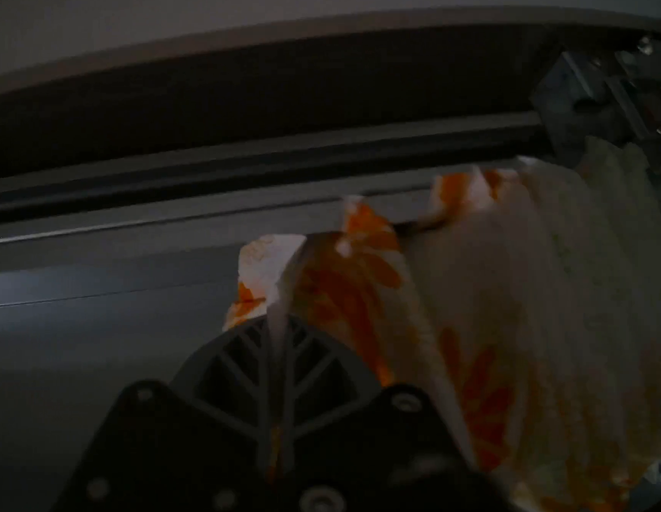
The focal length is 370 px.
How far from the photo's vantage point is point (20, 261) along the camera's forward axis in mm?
115

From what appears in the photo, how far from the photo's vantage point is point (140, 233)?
0.12m

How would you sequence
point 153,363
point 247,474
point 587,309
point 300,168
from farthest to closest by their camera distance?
1. point 153,363
2. point 300,168
3. point 587,309
4. point 247,474

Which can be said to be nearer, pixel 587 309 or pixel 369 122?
pixel 587 309

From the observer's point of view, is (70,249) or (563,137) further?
(563,137)

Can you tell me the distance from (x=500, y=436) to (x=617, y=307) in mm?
49

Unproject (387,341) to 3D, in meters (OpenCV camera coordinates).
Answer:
(0.016, 0.024, 0.106)

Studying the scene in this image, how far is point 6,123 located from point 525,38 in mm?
203

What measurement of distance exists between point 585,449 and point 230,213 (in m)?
0.12

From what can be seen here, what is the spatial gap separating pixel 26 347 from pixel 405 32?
24.1cm

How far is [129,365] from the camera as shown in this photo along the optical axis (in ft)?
0.59

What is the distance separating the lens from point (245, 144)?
0.444ft

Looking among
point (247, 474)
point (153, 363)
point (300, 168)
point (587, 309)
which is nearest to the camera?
point (247, 474)

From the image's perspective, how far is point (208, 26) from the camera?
0.635 ft

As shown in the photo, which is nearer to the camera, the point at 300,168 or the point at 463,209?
the point at 463,209

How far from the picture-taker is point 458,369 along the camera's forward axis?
0.10 metres

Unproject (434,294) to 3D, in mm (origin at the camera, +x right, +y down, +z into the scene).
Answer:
(30, 11, 110)

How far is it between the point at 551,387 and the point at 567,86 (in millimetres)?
126

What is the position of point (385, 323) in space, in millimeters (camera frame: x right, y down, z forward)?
(16, 19, 108)

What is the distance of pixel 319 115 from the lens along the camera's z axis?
0.14m

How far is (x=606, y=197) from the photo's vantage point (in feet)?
0.37

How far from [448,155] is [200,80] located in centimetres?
9.7

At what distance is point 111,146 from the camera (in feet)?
0.43
